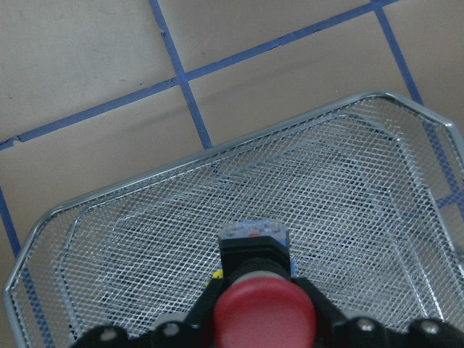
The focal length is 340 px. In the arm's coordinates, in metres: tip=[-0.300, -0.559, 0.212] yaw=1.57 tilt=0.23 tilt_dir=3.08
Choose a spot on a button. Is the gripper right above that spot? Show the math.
Button: pixel (264, 309)
Going straight down, the gripper lands at: (258, 295)
Offset right in the image ≈ -0.001 m
Offset up in the image ≈ 0.004 m
Image right, in the arm's axes = (cos(yaw), sin(yaw)) = (cos(1.57), sin(1.57)) = (0.001, 1.000)
Image up, in the arm's axes = (-sin(yaw), cos(yaw)) = (-1.000, 0.001)
Move = offset right × image right + offset up × image up = -0.001 × (0.001, 1.000) + 0.004 × (-1.000, 0.001) = (-0.004, -0.001) m
New position = tip + move = (-0.300, -0.559) + (-0.004, -0.001) = (-0.304, -0.560) m
Distance to move = √((-0.004)² + (-0.001)²) = 0.004 m
Lined up (within 0.02 m)? 0.004 < 0.02, so yes
